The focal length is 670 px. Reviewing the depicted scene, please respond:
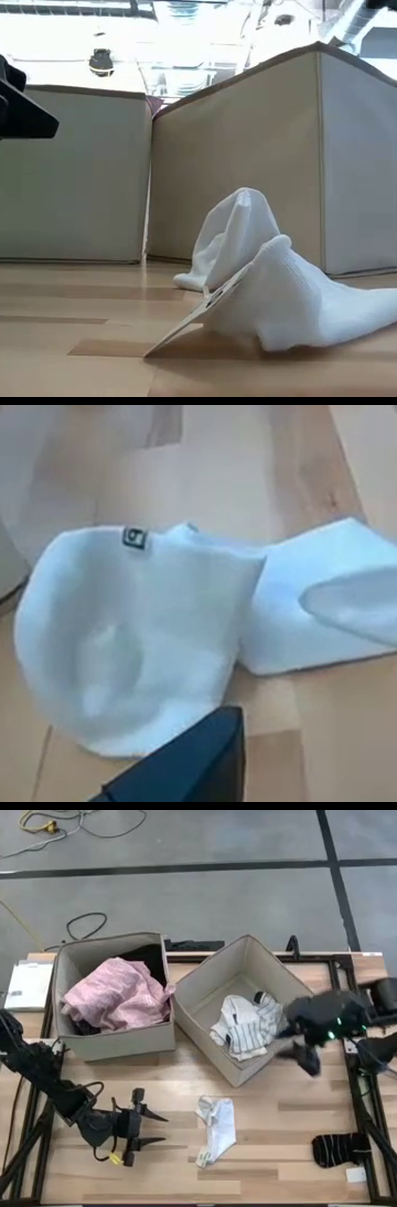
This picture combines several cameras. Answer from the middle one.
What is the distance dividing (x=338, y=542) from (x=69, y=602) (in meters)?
0.115

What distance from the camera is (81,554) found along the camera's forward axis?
8.52 inches

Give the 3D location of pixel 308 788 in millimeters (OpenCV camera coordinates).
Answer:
(34, 57, 201)

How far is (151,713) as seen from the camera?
0.762 feet

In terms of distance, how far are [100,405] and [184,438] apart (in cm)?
9.4

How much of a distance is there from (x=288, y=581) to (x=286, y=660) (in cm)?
3.4

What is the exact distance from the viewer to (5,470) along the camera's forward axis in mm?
423

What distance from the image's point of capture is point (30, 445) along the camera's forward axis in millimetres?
442

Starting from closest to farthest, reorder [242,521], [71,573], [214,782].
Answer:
[214,782]
[71,573]
[242,521]

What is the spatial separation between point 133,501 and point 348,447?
11.8 cm

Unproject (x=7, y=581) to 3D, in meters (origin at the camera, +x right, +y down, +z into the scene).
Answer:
(-0.082, -0.009, 0.309)

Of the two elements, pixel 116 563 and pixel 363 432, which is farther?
pixel 363 432

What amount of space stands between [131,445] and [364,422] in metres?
0.139

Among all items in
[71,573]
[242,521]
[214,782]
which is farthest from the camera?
[242,521]

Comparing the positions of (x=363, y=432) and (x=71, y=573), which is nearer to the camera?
(x=71, y=573)

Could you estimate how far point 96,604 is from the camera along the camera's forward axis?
221mm

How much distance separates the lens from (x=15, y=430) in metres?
0.464

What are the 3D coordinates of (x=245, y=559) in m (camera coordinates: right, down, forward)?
(0.015, -0.014, 0.214)

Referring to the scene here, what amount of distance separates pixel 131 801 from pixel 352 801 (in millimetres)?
136

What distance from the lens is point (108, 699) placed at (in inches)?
8.95

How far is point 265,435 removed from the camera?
38.6cm

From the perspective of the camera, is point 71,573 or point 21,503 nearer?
point 71,573

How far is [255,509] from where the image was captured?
32.9 cm
